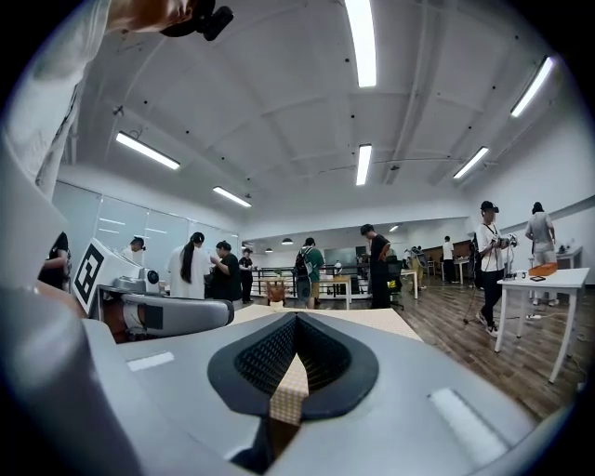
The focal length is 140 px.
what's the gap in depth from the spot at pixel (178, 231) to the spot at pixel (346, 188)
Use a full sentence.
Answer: The range offset of the spot at pixel (346, 188) beyond the spot at pixel (178, 231) is 1.23 m.
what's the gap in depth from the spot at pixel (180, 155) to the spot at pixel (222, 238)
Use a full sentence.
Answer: The range offset of the spot at pixel (222, 238) beyond the spot at pixel (180, 155) is 1.85 m.
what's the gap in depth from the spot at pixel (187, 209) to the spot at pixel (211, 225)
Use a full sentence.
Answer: The range offset of the spot at pixel (211, 225) beyond the spot at pixel (187, 209) is 0.71 m.
